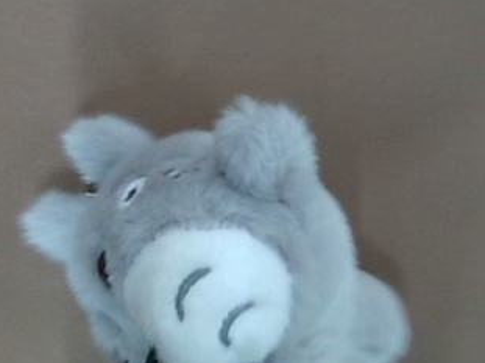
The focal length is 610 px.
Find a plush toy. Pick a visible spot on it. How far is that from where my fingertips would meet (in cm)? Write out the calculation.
Where the fingertips would meet: at (204, 357), depth ≈ 16.4 cm
Plush toy: at (206, 248), depth ≈ 13.5 cm
Forward = object depth - fingertip depth = 13.5 - 16.4 = -2.9 cm
Right of the fingertips ≈ 0.3 cm
Down from the fingertips ≈ -3.5 cm
Total distance = √(forward² + right² + down²) = √((-2.9)² + 0.3² + (-3.5)²) = 4.6 cm
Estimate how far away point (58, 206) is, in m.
0.18
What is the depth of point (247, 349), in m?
0.13
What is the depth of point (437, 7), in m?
0.18
